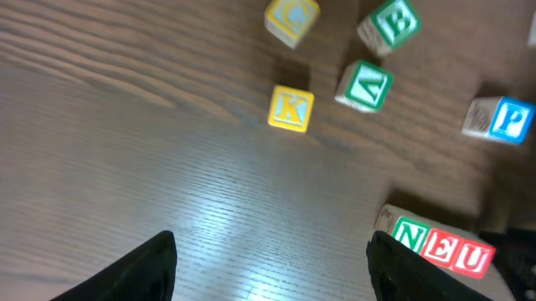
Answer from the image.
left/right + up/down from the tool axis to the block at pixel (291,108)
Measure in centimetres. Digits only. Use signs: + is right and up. [1.7, 1.0]
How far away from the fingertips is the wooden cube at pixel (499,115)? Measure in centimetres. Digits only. 22.4
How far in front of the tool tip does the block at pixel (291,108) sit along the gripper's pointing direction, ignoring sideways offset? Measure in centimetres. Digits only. 13.0
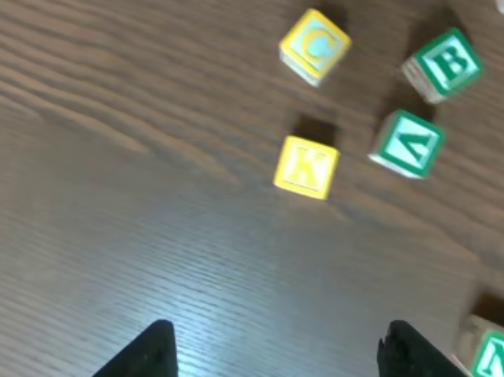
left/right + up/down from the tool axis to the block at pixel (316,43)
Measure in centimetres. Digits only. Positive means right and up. [2.4, 2.3]
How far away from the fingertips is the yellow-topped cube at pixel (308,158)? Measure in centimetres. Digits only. 18.5
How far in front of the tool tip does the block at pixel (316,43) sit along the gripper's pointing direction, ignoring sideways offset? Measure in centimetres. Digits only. 20.8
